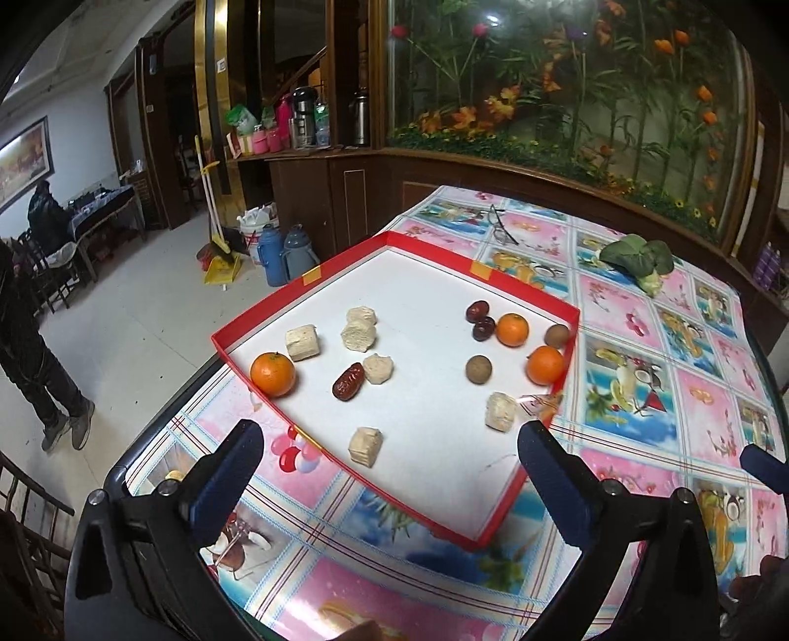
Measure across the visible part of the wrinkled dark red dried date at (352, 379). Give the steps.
Actual size ~ 3.0 cm
Opposite edges: (337, 397), (363, 367)
Size in pixels = sqrt((363 - 337)**2 + (397 - 367)**2) = 40 px
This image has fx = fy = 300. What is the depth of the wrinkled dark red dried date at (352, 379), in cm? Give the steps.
Distance = focal length * actual size / size in pixels = 300 * 3.0 / 40 = 22.5 cm
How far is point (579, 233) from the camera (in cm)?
45.5
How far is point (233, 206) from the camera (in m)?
1.755
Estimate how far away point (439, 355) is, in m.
0.252
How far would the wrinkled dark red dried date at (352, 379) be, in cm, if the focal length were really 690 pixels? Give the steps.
Distance = focal length * actual size / size in pixels = 690 * 3.0 / 40 = 51.8 cm
